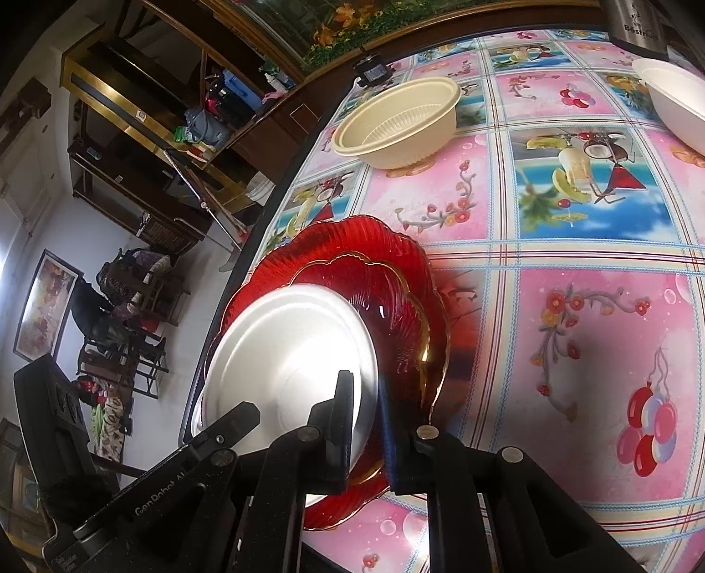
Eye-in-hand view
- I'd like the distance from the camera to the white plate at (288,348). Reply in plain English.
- The depth of the white plate at (288,348) is 7.1 inches.
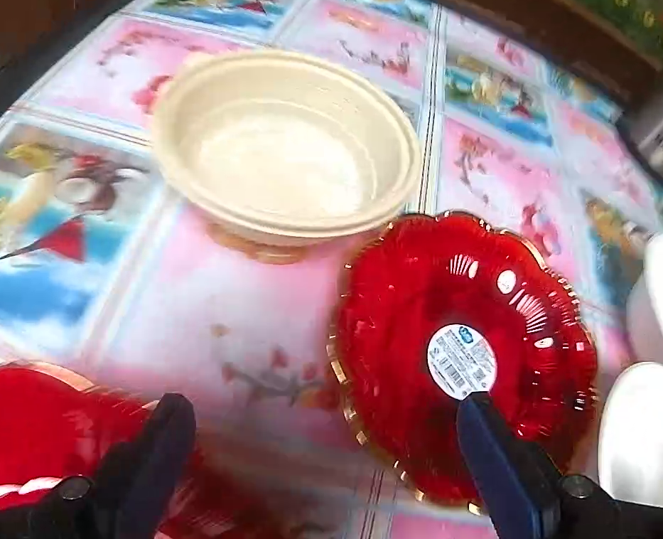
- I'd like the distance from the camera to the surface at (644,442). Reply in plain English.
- The depth of the surface at (644,442) is 9.2 inches.
